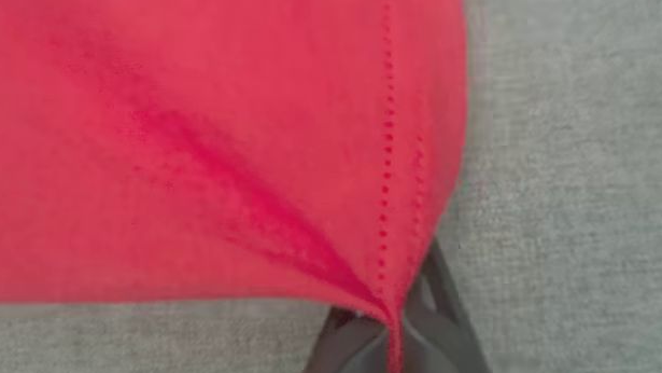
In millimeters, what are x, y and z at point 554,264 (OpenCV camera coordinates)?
(41, 14, 94)

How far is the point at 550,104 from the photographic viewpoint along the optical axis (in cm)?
9.8

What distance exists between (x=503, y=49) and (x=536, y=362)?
6.0 centimetres

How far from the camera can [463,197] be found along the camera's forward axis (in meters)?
0.100

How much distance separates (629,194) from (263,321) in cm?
7.4

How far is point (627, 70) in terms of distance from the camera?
9.5 cm

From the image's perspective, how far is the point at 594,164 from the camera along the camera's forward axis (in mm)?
94

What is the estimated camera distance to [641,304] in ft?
0.292

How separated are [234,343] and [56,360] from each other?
4.2 cm

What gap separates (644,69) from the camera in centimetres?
9.4

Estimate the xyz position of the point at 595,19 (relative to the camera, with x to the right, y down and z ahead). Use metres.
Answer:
(0.051, -0.032, 0.098)

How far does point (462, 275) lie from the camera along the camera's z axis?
0.098 meters

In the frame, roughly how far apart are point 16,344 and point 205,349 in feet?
0.151

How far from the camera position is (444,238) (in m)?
0.098

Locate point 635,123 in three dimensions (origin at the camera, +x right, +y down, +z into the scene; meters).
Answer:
(0.056, -0.012, 0.093)

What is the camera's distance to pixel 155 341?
114mm

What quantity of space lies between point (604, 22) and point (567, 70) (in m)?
0.012
